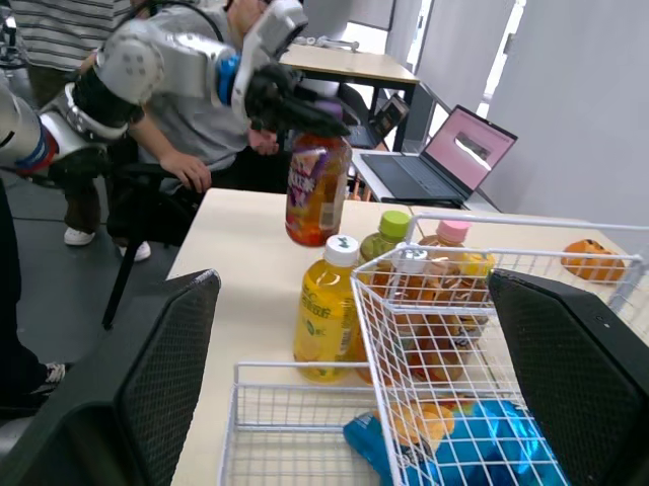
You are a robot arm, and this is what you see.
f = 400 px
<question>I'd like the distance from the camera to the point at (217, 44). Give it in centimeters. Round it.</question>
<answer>38 cm</answer>
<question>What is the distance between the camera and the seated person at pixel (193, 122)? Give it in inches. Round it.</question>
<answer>43 in</answer>
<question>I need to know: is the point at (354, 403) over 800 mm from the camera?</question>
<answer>No</answer>
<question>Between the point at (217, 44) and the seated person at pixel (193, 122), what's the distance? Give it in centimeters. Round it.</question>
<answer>77 cm</answer>
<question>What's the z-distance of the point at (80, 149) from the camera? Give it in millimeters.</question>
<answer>401 mm</answer>
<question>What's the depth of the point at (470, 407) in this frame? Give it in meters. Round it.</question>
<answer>0.28 m</answer>
